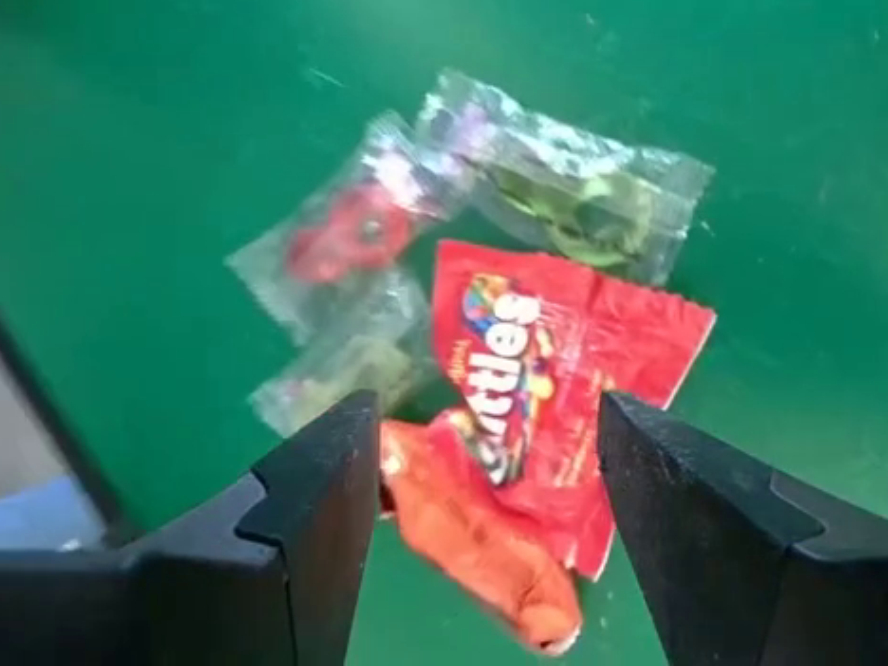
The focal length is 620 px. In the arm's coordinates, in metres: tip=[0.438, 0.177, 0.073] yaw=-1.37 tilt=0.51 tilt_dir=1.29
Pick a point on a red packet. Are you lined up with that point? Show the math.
Red packet: pixel (553, 334)
Spot straight below the gripper: (586, 366)
Gap right in the image ~ -0.009 m
Gap up in the image ~ 0.008 m
Image right, in the arm's axes = (cos(yaw), sin(yaw)) = (cos(-1.37), sin(-1.37)) = (0.199, -0.980)
Image up, in the arm's axes = (-sin(yaw), cos(yaw)) = (0.980, 0.199)
Move = gap right * image right + gap up * image up = -0.009 * (0.199, -0.980) + 0.008 * (0.980, 0.199) = (0.006, 0.010) m
Target = tip + move = (0.438, 0.177) + (0.006, 0.010) = (0.444, 0.187) m
Distance to move = sqrt(0.006**2 + 0.010**2) = 0.012 m
Lined up (within 0.02 m)? 0.012 < 0.02, so yes
